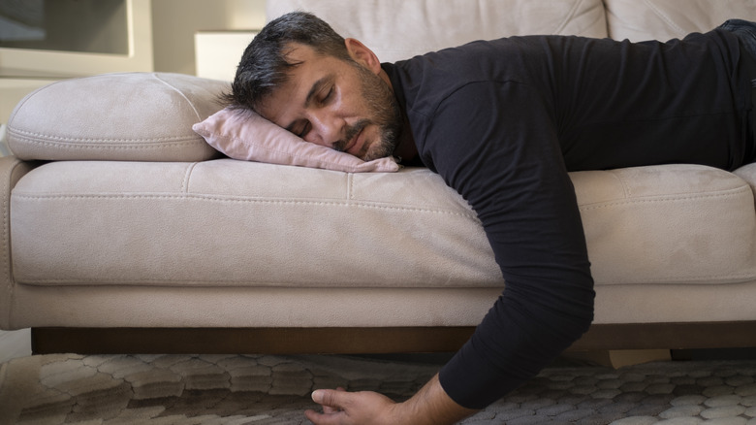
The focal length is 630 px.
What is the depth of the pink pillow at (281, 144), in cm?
112.8
